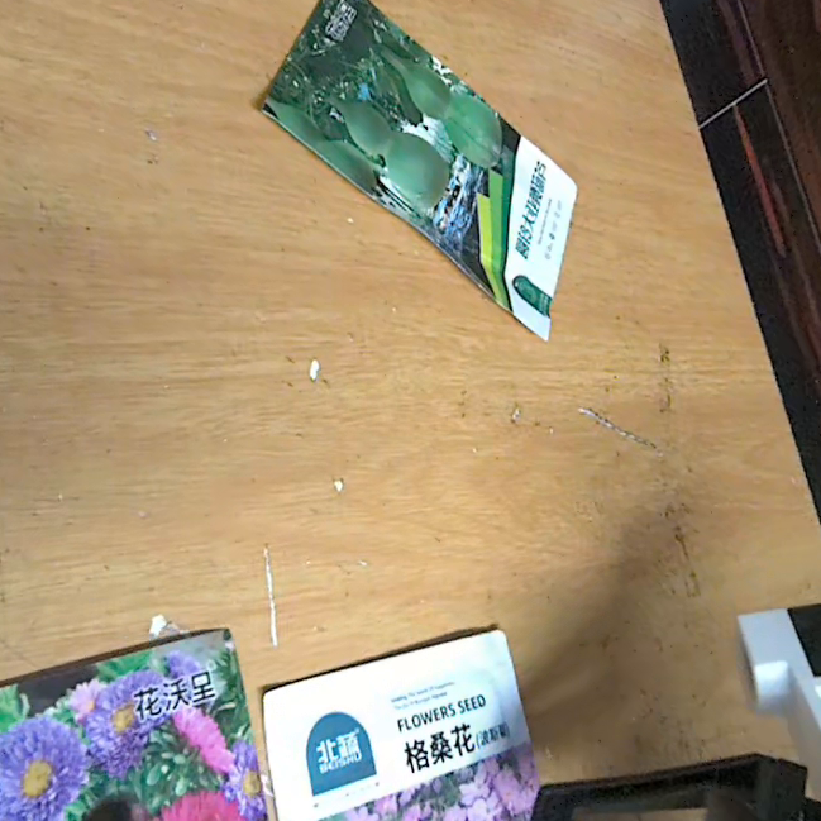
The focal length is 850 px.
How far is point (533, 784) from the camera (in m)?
0.344
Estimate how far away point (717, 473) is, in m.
0.491
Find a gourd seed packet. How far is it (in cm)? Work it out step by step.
Location: (376, 105)
Endpoints: (298, 37), (562, 260)
Size in the image = √((562 − 298)² + (260 − 37)²) = 346 px
True size ≈ 17.4 cm
Depth = focal length × true size ÷ size in the image = 850 × 17.4 ÷ 346 = 42.7 cm
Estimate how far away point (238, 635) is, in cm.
29.3
